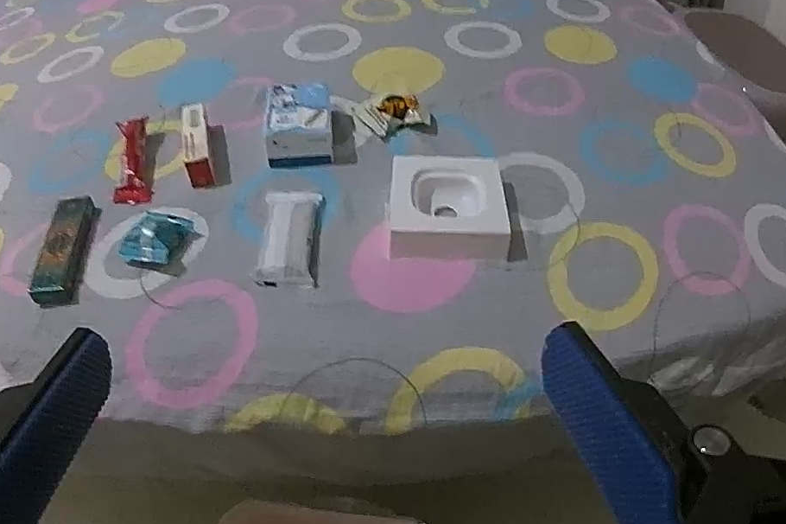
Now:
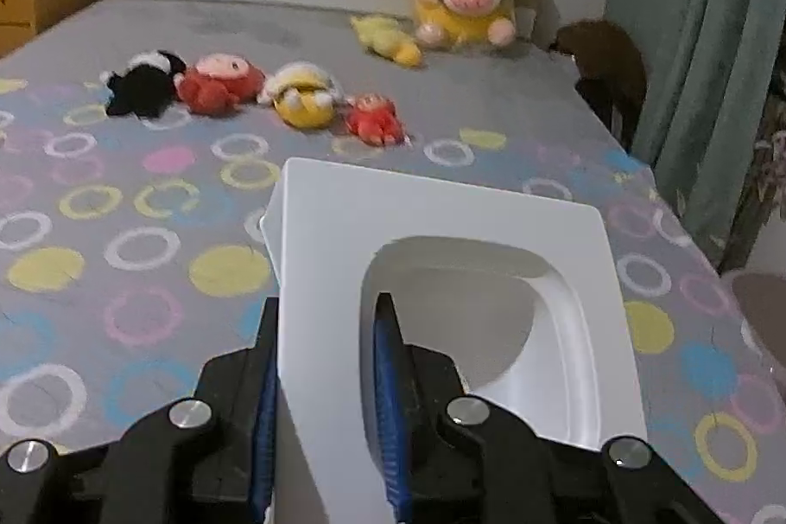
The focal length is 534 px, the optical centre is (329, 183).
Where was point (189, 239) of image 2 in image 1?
[112, 46]
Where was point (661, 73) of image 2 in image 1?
out of view
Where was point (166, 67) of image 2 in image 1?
out of view
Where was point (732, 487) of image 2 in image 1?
[710, 181]
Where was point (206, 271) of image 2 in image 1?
[126, 62]
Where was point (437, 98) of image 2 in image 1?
out of view
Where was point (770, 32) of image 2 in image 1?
out of view
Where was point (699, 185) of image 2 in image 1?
out of view
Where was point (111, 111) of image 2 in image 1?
out of view
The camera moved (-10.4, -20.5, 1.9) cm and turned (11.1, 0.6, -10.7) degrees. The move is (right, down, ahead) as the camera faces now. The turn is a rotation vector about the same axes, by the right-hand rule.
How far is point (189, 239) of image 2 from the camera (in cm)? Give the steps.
In image 1: (112, 46)
Lens distortion: too large to triangulate
Depth by eye ≈ 77.2 cm
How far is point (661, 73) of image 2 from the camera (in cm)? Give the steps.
In image 1: out of view, so can't triangulate
Depth by eye ≈ 133.9 cm
